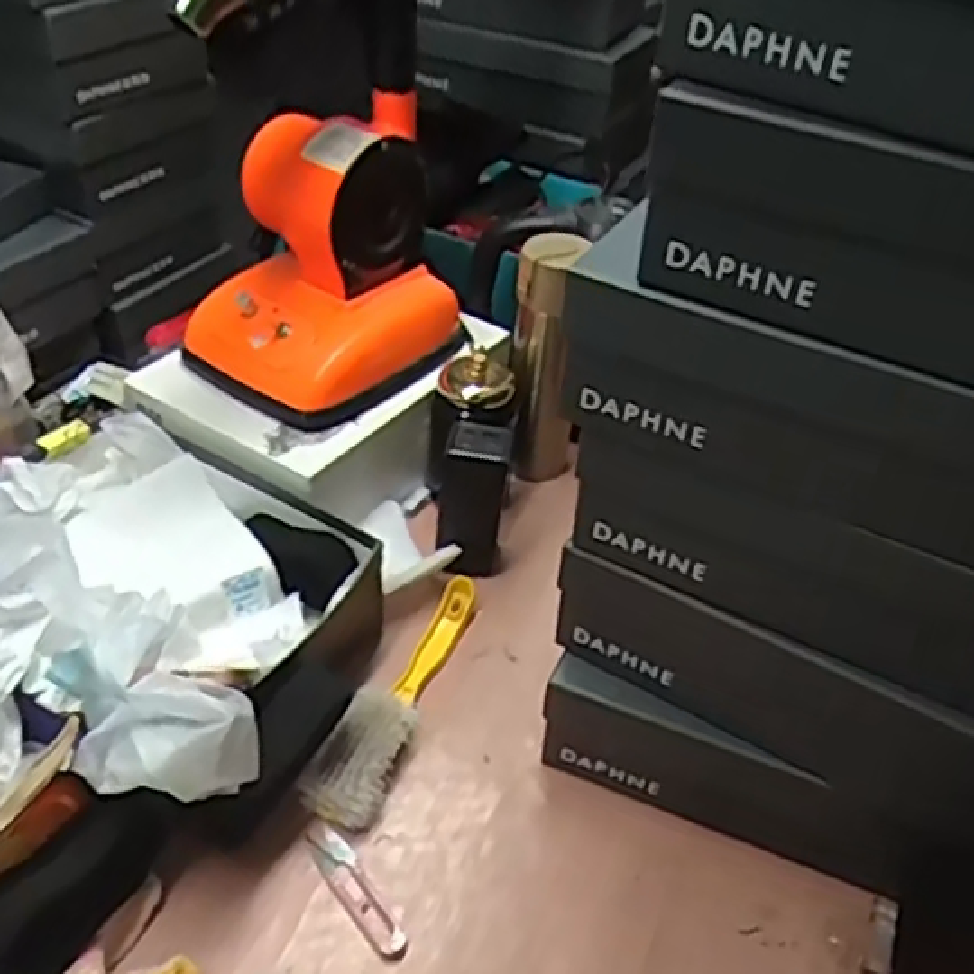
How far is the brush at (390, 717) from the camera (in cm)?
76.6
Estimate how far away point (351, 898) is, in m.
0.656
